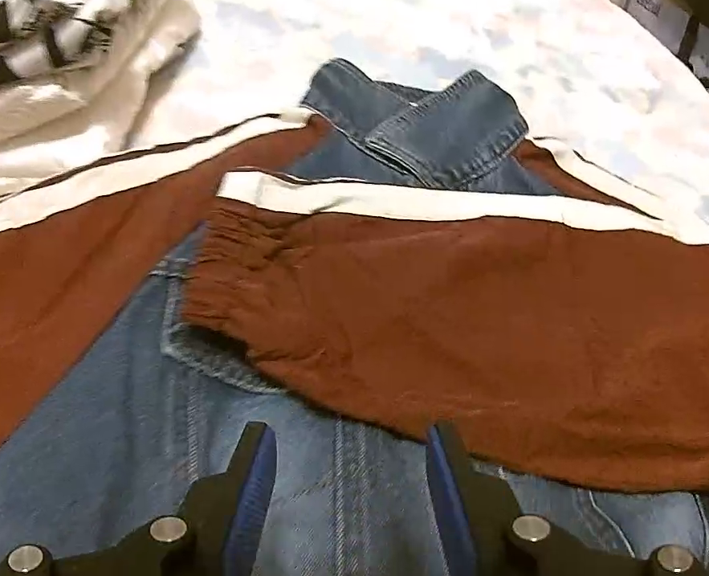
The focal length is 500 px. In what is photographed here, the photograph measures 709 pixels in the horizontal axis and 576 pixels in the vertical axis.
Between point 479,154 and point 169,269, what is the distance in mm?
254

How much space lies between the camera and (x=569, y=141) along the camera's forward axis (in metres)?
0.457

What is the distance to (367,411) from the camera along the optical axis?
0.238 meters

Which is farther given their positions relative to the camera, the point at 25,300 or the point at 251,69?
the point at 251,69

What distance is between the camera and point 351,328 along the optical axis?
259mm

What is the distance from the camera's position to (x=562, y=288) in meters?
0.296

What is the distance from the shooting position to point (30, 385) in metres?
0.230

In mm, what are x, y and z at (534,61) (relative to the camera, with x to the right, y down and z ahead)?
(239, -305, 582)

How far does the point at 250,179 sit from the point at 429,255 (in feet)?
0.416

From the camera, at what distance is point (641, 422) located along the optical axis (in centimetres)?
24.6

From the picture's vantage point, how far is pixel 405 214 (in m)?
0.319

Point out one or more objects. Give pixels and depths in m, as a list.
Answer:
- denim jacket (359, 559): 0.199 m

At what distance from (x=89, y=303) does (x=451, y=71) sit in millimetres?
454

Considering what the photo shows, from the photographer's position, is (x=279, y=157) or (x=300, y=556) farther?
(x=279, y=157)

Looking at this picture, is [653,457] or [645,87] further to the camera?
[645,87]

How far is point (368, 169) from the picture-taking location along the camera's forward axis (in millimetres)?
357

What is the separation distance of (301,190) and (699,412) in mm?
299

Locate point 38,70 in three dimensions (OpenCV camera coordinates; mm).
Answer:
(-216, -151, 264)
